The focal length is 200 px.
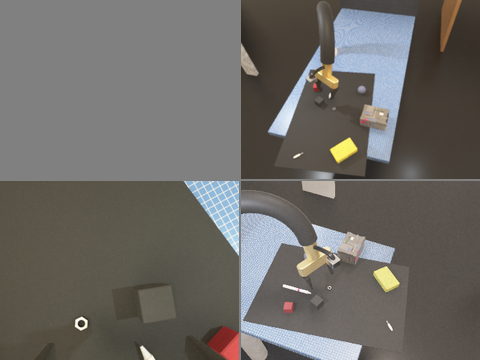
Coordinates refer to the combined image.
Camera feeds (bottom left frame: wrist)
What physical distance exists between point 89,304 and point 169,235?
120 mm

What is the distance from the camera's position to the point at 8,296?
8.50 inches

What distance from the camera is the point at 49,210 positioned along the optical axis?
8.65 inches

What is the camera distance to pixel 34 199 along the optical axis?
0.219 meters

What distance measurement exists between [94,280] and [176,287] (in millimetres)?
94

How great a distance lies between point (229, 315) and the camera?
0.235 metres

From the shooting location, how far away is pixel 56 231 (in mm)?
220

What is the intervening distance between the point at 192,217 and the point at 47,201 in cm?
16.4

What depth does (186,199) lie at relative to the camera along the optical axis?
0.232 metres

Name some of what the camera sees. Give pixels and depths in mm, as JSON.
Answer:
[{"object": "block", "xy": [232, 345], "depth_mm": 205}, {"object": "nut", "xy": [79, 326], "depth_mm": 217}]

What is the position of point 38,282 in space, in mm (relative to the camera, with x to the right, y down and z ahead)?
(-91, 14, 218)

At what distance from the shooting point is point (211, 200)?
0.773 feet

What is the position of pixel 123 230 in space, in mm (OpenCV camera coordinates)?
(5, -45, 226)

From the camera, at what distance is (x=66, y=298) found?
0.221m

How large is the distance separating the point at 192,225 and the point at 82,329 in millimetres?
171
